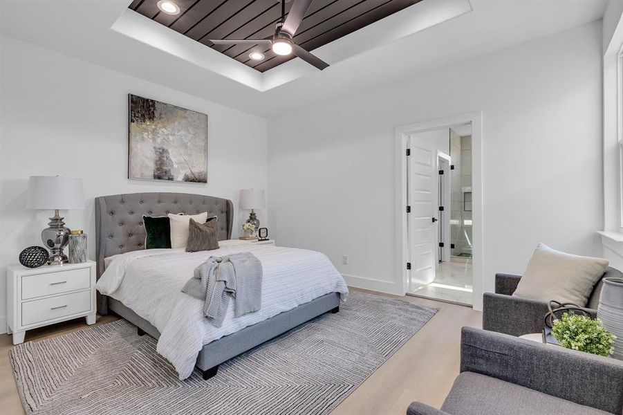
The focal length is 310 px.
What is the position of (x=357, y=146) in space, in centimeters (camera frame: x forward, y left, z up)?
(416, -63, 82)

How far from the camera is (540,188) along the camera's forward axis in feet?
9.52

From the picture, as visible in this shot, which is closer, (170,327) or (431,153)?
(170,327)

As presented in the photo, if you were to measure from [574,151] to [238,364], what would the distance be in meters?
3.33

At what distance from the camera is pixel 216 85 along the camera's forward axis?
3.84 metres

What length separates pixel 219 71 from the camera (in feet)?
11.6

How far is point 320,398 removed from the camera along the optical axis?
1819 mm

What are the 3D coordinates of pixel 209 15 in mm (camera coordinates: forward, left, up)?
(2818, 932, 1760)

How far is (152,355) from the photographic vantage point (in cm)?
230

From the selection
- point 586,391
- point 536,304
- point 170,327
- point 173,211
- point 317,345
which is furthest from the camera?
point 173,211

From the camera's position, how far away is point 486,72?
3172 millimetres

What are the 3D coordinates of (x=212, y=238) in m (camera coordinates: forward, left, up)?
(3.37, 1.09, -0.35)

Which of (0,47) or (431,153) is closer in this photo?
(0,47)

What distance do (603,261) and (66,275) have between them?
3.90m

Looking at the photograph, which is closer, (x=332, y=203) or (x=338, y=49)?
(x=338, y=49)

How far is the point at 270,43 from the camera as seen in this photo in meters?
2.39

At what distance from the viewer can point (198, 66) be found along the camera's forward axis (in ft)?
11.0

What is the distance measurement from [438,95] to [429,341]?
2597 mm

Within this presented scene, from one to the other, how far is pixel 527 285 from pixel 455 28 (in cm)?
216

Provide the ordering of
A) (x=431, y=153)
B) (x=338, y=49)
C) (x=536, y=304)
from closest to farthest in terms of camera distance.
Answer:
(x=536, y=304)
(x=338, y=49)
(x=431, y=153)

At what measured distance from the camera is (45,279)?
2.60 meters

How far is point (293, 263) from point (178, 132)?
247cm

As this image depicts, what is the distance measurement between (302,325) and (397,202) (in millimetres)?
1901
